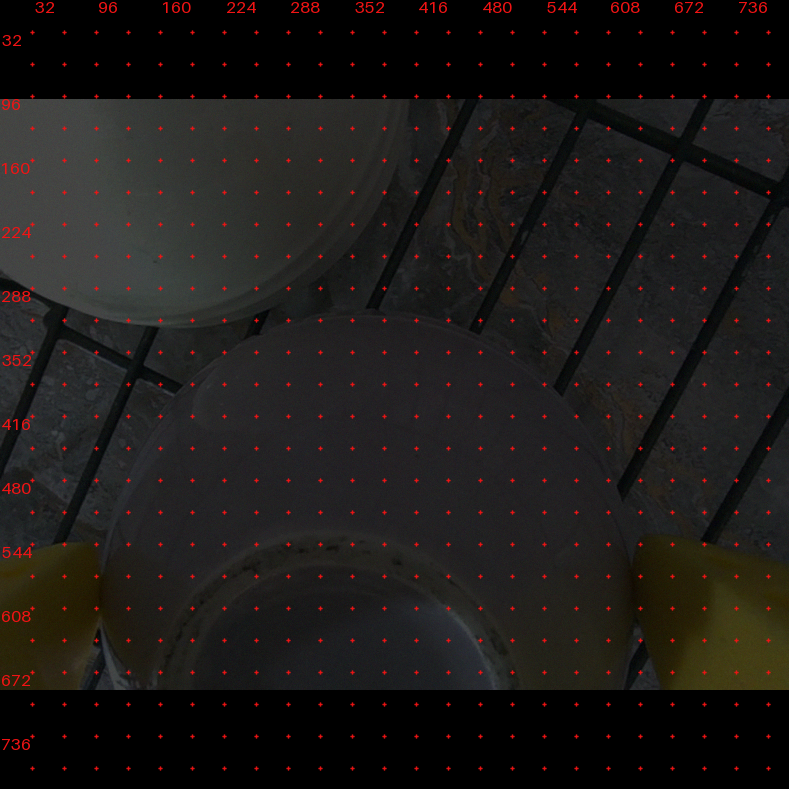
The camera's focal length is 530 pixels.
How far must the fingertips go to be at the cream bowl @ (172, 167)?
7.4 cm
